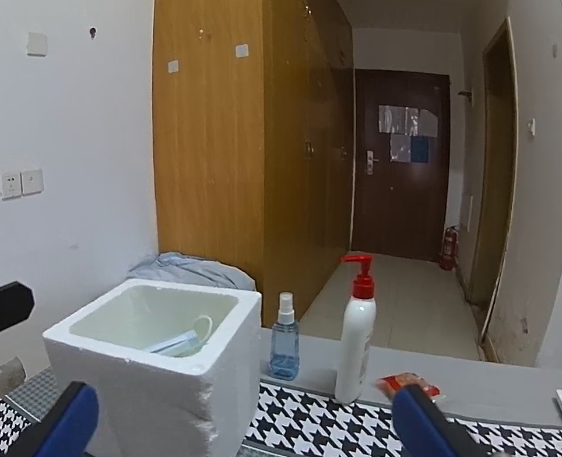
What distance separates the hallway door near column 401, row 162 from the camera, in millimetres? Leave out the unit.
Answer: 3678
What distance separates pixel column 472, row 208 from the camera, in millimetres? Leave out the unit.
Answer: 2877
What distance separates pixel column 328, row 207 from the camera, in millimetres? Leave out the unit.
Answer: 2815
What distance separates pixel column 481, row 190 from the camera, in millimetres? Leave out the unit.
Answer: 2568
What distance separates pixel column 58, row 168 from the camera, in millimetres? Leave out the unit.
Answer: 1153
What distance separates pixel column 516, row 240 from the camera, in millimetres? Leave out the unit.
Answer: 1664
